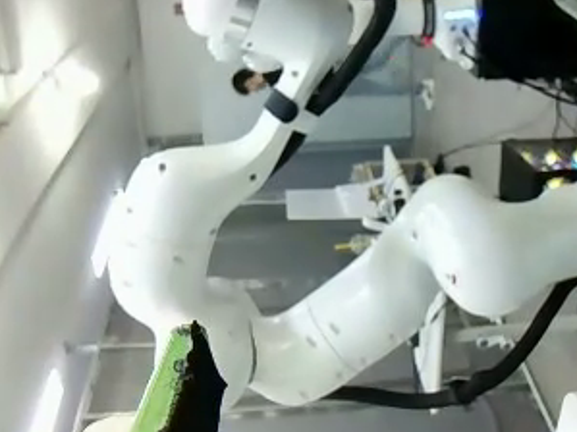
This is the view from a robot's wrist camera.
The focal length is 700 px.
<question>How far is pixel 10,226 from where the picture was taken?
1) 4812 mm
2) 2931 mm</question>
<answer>2)</answer>
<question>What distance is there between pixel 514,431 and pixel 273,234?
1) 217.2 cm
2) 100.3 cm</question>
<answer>1)</answer>
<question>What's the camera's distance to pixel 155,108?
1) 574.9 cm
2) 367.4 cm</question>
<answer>1)</answer>
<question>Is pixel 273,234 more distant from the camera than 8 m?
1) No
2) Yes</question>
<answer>1)</answer>
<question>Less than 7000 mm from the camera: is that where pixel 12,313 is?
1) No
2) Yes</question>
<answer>2)</answer>
